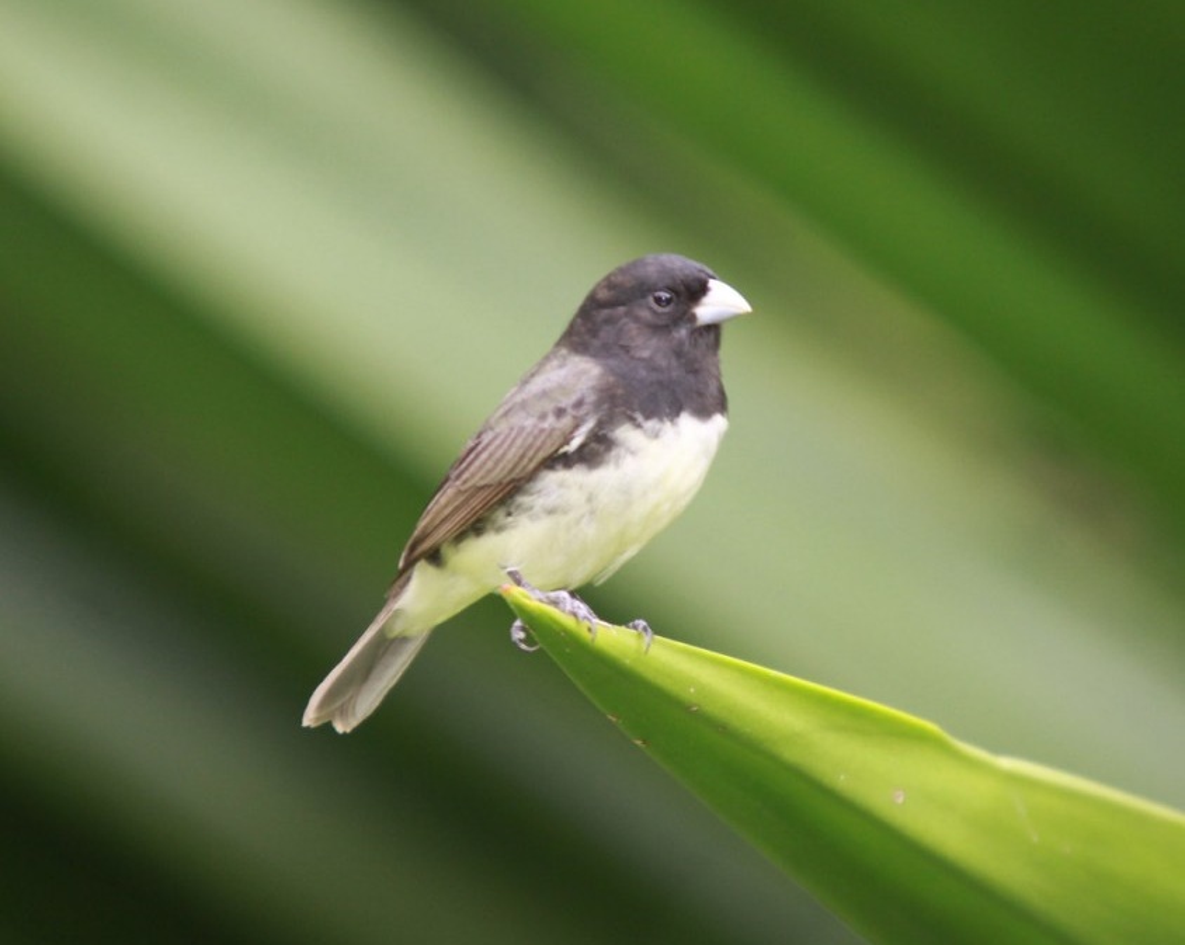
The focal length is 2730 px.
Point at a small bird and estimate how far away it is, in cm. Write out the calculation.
Pixel: (560, 469)
Endpoints: (320, 722), (729, 288)
Apparent size = √((729 − 320)² + (722 − 288)²) = 596 px
Physical size ≈ 10.0 cm
Distance = focal length × physical size ÷ apparent size = 2730 × 10.0 ÷ 596 = 45.8 cm
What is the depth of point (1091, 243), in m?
0.347
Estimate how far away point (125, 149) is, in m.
0.345
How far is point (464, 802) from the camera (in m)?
0.418
